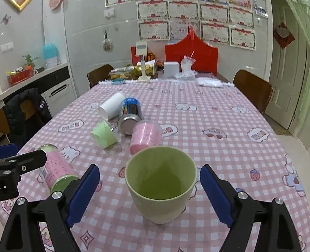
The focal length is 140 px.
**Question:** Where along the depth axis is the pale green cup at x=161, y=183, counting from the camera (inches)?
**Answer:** 8.1

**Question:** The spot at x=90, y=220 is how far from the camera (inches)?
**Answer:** 7.2

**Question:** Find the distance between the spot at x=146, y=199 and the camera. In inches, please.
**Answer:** 4.8

